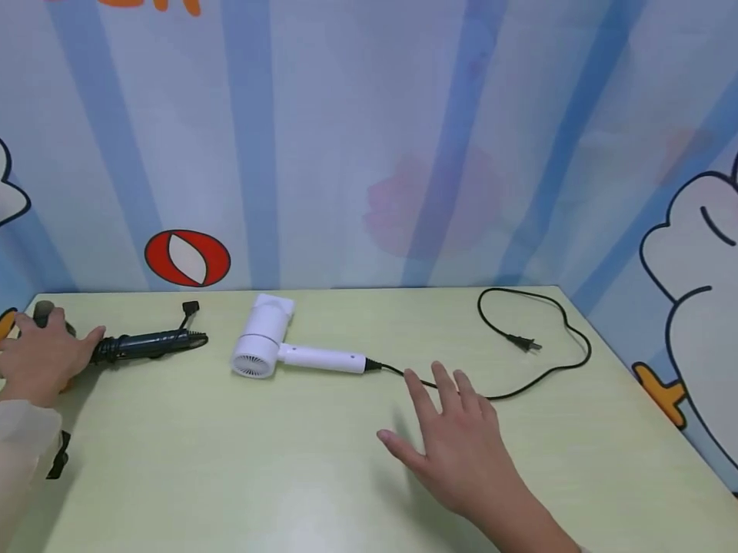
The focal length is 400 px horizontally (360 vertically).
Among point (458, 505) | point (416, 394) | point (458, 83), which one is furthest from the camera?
point (458, 83)

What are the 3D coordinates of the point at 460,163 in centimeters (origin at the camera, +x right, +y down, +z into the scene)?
(13.4, -18.5, 61.3)

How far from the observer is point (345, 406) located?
1.825 ft

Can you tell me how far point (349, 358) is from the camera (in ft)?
1.96

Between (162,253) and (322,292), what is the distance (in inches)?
11.59

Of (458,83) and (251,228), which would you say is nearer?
(458,83)

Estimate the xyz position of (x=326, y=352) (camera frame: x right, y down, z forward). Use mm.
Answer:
(-65, 126, 590)

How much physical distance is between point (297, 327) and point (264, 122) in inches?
13.93

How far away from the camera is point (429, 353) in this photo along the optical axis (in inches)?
25.62

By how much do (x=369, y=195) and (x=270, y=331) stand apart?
279 mm

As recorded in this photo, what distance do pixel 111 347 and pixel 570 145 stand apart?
0.75 m

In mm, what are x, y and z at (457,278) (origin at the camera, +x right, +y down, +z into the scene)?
(172, 5, 813)

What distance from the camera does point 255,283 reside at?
723 millimetres

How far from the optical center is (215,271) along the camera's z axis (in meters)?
0.68

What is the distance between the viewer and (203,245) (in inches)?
25.26

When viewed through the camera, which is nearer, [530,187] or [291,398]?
[291,398]

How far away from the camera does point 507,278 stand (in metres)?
0.84

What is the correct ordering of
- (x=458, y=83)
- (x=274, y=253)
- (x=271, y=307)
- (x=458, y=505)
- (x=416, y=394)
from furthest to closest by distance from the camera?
(x=274, y=253) > (x=271, y=307) > (x=458, y=83) > (x=416, y=394) > (x=458, y=505)

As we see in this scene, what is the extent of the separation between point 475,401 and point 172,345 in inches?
17.10

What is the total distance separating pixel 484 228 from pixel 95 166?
0.62 m

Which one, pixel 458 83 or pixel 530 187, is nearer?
pixel 458 83

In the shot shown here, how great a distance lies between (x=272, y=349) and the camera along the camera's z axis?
0.57 meters

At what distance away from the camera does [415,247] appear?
0.73 meters
